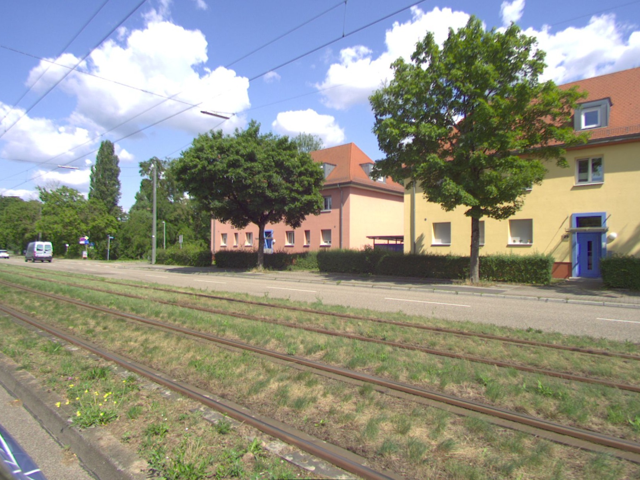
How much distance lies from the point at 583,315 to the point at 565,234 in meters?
12.0

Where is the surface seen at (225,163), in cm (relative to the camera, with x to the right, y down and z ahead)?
(-588, -465, 2470)

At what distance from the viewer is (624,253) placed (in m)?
15.8

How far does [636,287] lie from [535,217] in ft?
21.6

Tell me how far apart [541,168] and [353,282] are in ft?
32.2

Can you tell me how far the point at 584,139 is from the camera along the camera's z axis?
17455 millimetres

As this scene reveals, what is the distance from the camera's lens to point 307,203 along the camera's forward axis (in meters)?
25.8

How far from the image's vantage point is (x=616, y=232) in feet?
62.4

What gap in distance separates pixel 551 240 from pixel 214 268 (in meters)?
25.1

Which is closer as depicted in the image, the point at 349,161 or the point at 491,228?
the point at 491,228

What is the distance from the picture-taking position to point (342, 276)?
78.4 feet

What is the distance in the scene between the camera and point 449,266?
799 inches

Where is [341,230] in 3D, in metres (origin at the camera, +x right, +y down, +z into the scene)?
(1.79, -0.74, 32.96)

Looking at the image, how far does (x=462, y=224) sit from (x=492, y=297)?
974 centimetres

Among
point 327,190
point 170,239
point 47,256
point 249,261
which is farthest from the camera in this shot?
point 170,239

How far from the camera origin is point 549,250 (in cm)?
2083

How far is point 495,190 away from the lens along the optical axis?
1605cm

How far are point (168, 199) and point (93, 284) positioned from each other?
196 ft

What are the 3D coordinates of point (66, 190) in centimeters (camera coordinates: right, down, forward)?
(-4351, -822, 6806)

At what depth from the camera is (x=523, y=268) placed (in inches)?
711

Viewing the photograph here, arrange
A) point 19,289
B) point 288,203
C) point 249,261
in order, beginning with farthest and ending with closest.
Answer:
point 249,261 > point 288,203 > point 19,289

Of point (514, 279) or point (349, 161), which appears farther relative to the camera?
point (349, 161)

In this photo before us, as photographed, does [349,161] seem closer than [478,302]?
No
